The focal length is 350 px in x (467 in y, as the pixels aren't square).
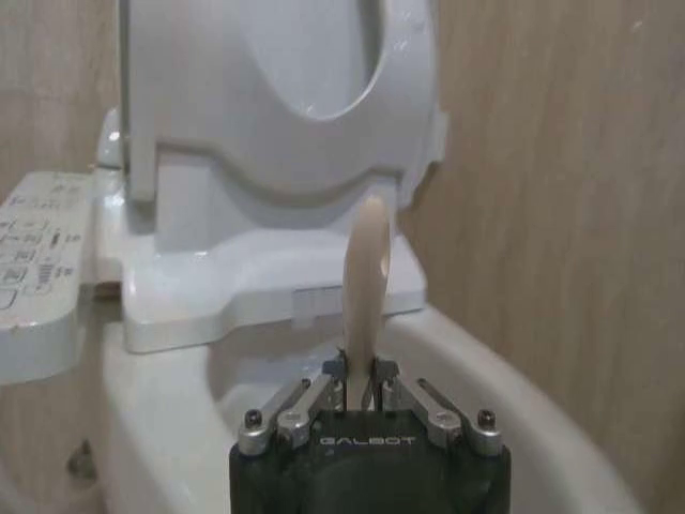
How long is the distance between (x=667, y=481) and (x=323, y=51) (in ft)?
2.29

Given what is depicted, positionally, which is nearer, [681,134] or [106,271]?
[106,271]

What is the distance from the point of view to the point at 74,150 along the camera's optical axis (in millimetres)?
552

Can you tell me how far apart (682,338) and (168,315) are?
2.235 feet

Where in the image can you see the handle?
(367,281)

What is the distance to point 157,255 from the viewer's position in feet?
1.08

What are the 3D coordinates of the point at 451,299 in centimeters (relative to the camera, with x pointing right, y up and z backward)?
(26.4, -6.6, -85.2)

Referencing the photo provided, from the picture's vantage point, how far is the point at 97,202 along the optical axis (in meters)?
0.34

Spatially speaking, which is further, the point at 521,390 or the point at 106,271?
the point at 521,390

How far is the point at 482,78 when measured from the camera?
2.517 feet

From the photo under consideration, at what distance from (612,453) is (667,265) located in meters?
0.25

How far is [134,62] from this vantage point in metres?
0.30

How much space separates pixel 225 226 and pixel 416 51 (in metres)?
0.30

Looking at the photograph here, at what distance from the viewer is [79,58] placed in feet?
1.79

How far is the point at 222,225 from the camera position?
36.7 cm

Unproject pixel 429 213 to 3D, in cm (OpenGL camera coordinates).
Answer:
(22.4, 9.8, -90.3)

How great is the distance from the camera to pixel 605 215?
22.83 inches

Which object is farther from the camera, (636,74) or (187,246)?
(636,74)
